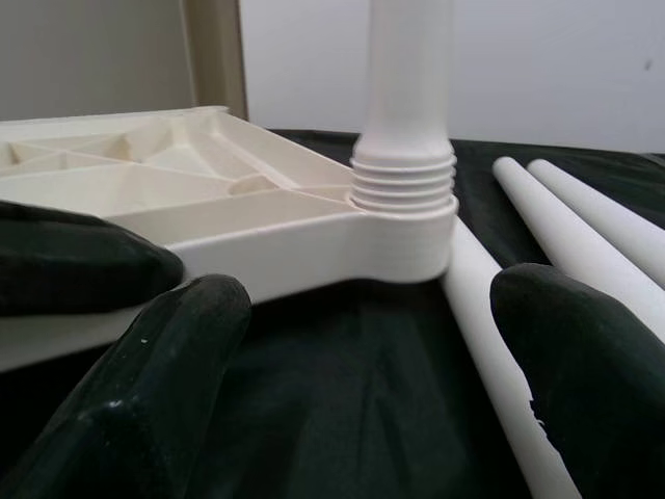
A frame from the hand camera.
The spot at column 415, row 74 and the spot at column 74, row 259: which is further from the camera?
spot at column 415, row 74
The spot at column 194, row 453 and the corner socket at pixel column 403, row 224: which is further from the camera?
corner socket at pixel column 403, row 224
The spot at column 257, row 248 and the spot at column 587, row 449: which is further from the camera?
spot at column 257, row 248
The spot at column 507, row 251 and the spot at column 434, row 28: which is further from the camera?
spot at column 507, row 251
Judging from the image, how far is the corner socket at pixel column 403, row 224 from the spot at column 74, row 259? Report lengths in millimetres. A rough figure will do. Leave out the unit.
115
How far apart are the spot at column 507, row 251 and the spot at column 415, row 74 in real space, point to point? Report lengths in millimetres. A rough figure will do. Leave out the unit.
140
